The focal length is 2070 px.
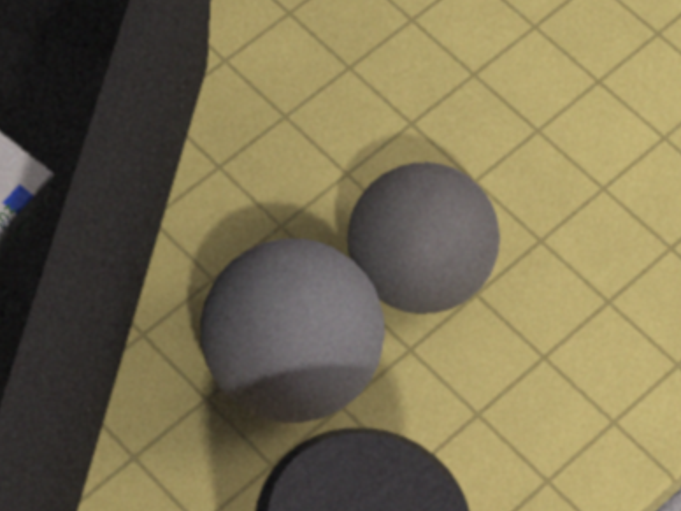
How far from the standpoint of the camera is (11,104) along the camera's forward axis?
2.694 feet

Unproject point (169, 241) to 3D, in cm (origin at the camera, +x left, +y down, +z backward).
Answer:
(6.6, -0.5, -80.0)

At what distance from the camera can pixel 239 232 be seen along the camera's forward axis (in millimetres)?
805

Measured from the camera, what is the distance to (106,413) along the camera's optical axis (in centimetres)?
76.2

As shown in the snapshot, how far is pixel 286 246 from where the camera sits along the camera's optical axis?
2.409 feet

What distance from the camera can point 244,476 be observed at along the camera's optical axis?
75.5 centimetres

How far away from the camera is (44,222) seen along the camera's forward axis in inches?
31.35

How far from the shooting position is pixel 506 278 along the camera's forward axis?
80.4 cm

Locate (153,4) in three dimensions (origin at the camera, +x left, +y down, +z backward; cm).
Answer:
(5.9, -7.9, -65.3)

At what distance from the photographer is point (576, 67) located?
855 mm

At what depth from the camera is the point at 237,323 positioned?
72.0 centimetres
